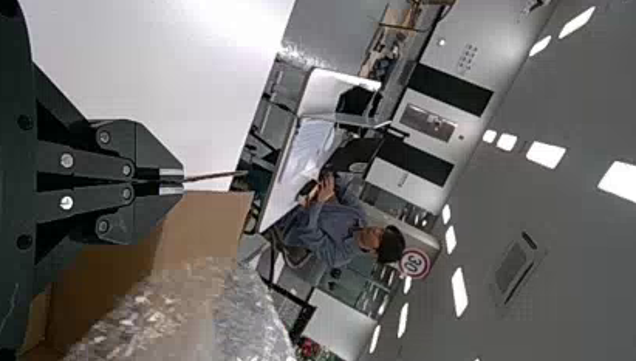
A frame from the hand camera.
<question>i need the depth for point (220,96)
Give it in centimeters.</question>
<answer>Measured from the camera, point (220,96) is 43.0 centimeters away.</answer>
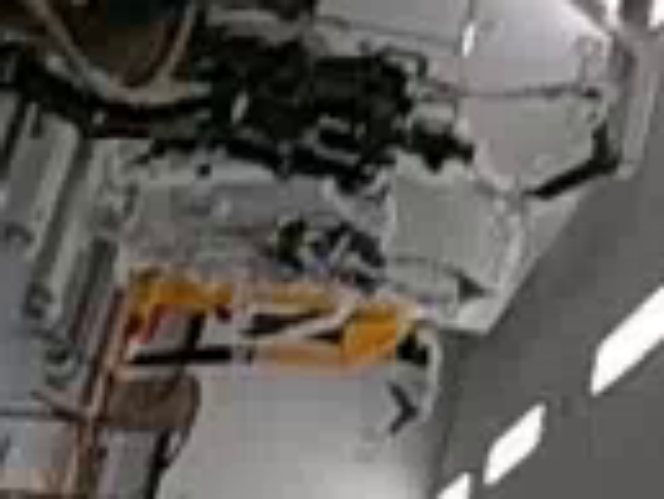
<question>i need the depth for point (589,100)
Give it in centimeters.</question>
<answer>Measured from the camera, point (589,100) is 300.5 centimeters away.</answer>
